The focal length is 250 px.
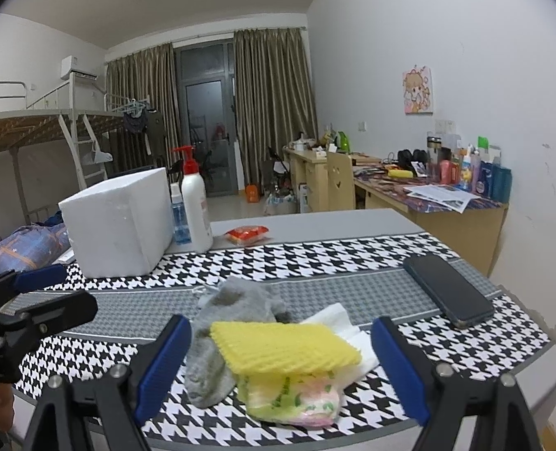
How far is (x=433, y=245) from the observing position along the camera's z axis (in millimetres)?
428

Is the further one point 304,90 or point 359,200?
point 304,90

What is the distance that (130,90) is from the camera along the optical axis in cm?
317.5

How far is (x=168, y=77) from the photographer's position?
3.199 m

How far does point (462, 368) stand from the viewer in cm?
17.1

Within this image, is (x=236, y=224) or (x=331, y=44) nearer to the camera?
(x=236, y=224)

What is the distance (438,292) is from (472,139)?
3.532 feet

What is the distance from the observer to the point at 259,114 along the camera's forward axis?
11.694ft

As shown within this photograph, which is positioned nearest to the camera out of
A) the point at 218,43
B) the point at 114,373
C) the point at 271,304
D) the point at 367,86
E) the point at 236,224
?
the point at 114,373

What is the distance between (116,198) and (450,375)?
42.8 cm

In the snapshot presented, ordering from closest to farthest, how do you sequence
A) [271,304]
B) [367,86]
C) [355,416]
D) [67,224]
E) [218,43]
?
[355,416] → [271,304] → [67,224] → [367,86] → [218,43]

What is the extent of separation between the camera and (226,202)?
3.719 meters

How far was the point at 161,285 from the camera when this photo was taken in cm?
36.0

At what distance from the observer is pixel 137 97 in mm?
3206

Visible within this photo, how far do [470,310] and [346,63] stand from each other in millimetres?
2683

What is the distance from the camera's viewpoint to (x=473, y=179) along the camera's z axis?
2.745 ft

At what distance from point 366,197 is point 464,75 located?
2.798ft

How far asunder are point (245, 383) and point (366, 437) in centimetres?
10.6

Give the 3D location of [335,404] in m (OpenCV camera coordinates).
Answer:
(0.043, 0.131, 0.149)

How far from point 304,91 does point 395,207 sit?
11.119 feet

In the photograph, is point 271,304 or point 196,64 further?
point 196,64

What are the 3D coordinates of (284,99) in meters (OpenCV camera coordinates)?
(0.096, -1.944, 3.547)

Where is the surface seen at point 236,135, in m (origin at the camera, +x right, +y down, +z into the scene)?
(-0.647, -1.442, 3.793)
